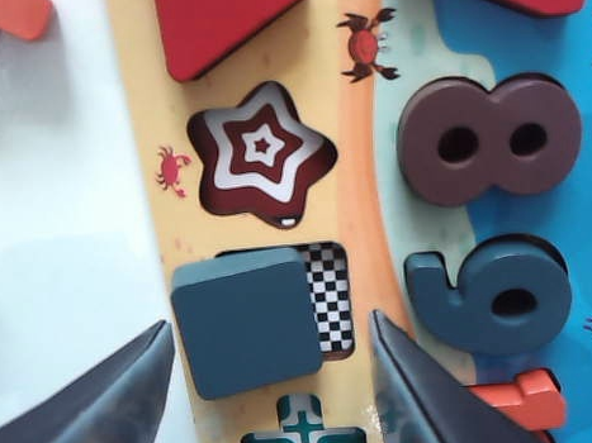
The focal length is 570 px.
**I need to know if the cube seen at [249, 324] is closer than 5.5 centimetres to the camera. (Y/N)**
N

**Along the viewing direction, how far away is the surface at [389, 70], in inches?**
approximately 5.2 inches

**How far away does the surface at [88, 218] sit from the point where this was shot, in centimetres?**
approximately 14.8 centimetres

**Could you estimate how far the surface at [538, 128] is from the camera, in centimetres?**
approximately 13.0 centimetres

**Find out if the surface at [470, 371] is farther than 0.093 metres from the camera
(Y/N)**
Y

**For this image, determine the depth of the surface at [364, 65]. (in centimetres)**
approximately 13.3 centimetres

